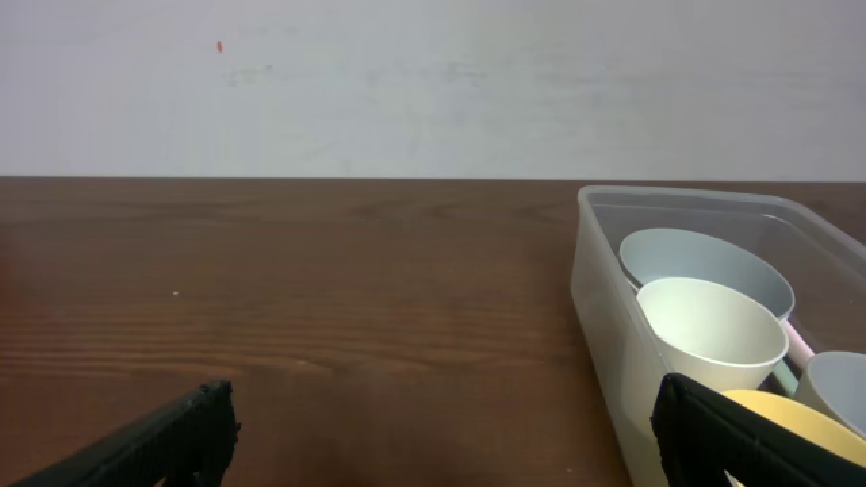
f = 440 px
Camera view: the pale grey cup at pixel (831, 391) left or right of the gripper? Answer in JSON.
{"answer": "right"}
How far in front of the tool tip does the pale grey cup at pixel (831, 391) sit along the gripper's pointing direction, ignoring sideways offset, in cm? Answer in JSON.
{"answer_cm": 8.8}
